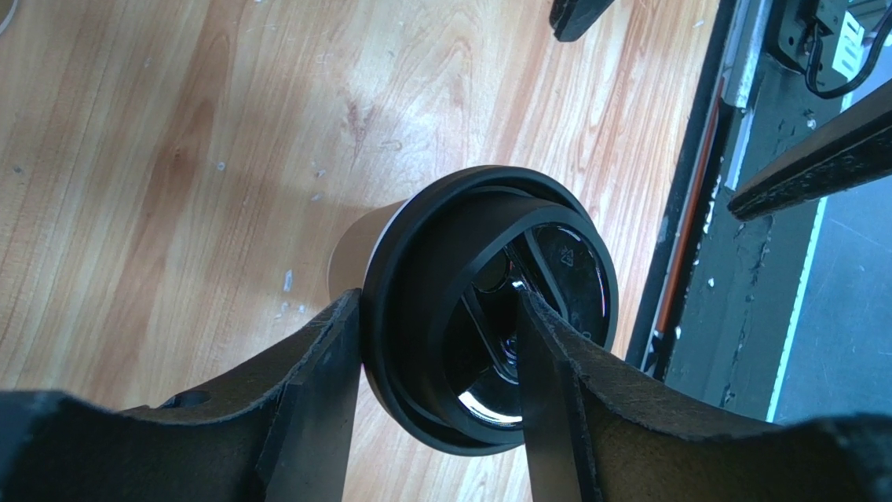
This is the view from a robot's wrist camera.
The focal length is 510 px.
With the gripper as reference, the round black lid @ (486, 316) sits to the right.
